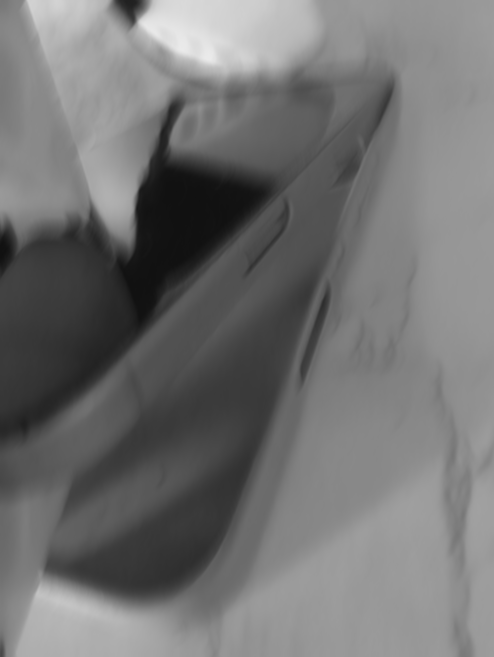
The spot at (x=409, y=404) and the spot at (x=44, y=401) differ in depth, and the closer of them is the spot at (x=44, y=401).
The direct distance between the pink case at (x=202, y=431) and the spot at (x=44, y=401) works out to 3.7 cm.
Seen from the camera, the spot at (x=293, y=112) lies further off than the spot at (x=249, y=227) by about 4.2 cm.
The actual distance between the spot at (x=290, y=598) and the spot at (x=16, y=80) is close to 7.9 cm.
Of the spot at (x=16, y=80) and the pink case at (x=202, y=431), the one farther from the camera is the pink case at (x=202, y=431).
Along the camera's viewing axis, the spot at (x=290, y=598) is 7.8 cm out.
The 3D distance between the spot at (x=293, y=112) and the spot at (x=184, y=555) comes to 9.7 cm.
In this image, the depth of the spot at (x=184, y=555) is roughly 8.0 cm.
